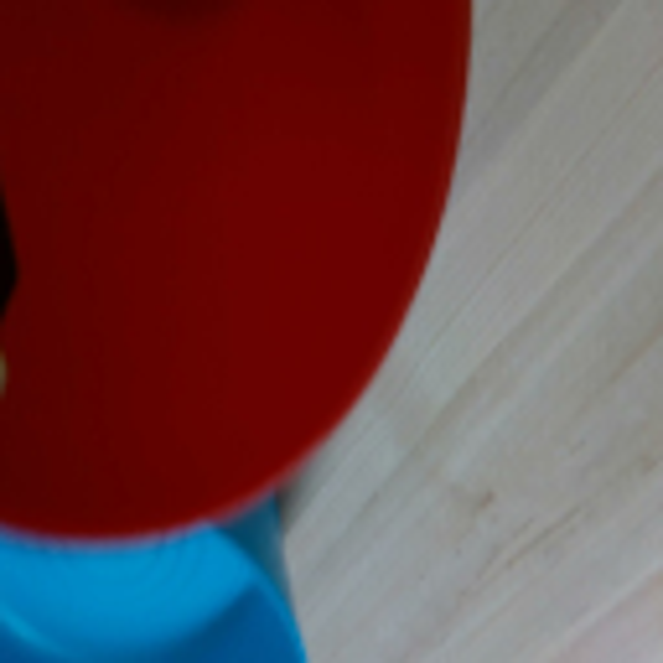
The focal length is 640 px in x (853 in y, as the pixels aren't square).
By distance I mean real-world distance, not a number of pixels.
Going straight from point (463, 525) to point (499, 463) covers 2 cm.
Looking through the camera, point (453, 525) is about 20 cm away.
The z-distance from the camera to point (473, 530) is 20 cm.
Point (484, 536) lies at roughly 20 cm from the camera.
